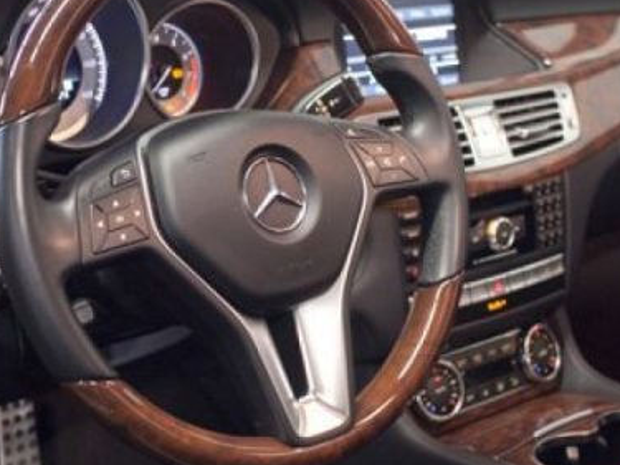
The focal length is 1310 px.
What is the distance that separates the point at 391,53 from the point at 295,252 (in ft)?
0.90

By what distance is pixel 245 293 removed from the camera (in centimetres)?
117

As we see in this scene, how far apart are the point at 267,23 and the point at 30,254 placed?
0.60 metres

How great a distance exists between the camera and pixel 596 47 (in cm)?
204

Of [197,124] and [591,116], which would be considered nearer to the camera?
[197,124]

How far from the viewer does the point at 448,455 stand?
170 centimetres

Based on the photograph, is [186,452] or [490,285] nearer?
[186,452]

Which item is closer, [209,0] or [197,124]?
[197,124]

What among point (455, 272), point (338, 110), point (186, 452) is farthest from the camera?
point (338, 110)

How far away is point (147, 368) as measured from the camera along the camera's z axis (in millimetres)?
1500

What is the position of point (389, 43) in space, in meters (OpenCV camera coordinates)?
(0.08, -0.19, 1.35)

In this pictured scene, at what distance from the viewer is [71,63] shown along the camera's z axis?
1420mm

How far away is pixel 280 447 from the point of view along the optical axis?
1.17 metres

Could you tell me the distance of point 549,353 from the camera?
1963mm

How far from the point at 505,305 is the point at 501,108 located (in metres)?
0.28

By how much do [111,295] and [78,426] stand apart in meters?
0.75

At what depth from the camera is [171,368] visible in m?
1.54

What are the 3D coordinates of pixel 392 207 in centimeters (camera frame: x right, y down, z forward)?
(10, -3, 163)

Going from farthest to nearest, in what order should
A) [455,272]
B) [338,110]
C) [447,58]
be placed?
[447,58] > [338,110] > [455,272]

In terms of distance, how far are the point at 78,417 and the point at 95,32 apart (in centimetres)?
75

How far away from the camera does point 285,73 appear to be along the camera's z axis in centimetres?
160

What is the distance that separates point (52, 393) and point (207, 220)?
75cm

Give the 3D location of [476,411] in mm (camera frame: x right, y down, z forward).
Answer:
(230, 247, 1837)
